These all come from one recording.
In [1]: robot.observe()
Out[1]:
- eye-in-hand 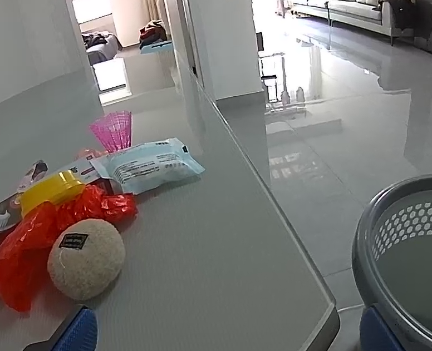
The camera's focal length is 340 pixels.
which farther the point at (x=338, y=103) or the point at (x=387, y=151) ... the point at (x=338, y=103)
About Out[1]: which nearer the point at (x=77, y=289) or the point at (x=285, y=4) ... the point at (x=77, y=289)
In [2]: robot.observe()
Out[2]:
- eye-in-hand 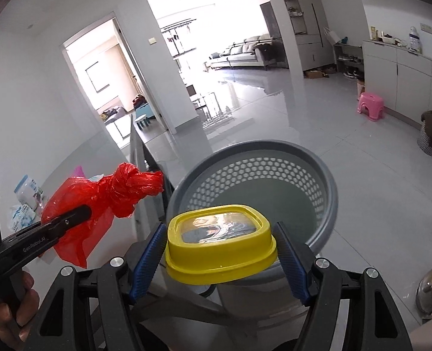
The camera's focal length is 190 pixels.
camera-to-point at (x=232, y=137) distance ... 1.91 m
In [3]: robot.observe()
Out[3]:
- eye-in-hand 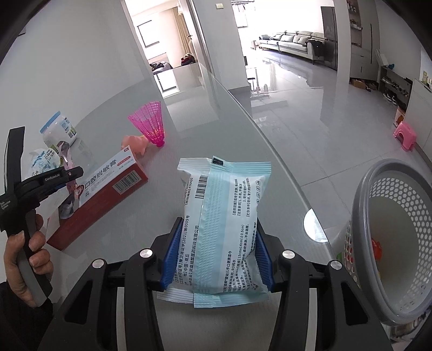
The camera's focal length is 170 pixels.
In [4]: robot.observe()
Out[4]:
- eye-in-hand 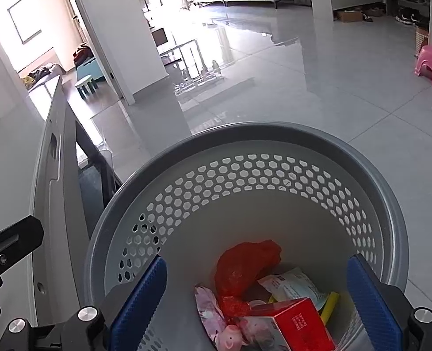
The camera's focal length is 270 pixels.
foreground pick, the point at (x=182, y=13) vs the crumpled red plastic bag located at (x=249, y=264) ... the crumpled red plastic bag located at (x=249, y=264)
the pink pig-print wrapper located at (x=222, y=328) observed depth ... 0.34 m
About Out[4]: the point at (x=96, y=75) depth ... 3.21 m
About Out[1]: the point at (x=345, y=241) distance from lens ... 1.28 m
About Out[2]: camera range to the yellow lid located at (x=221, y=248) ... 0.09 m
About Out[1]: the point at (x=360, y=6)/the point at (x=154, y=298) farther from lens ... the point at (x=360, y=6)
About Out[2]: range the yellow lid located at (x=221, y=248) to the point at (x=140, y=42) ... 2.49 m
